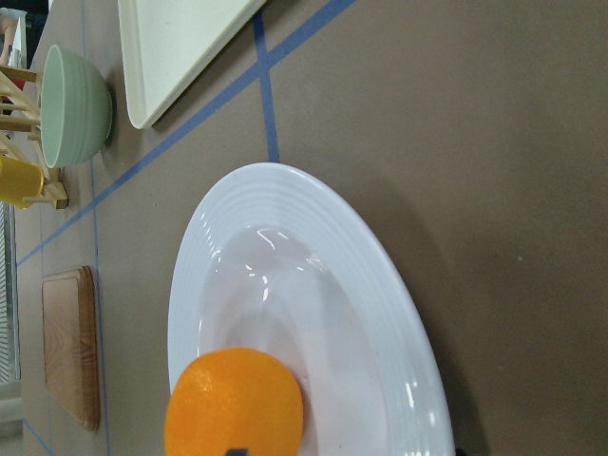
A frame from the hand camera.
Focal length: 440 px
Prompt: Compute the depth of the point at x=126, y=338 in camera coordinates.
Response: 482 millimetres.

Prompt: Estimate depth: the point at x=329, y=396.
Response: 210 millimetres.

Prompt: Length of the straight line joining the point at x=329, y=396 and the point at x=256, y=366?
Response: 39 millimetres.

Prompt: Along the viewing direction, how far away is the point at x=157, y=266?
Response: 409 millimetres.

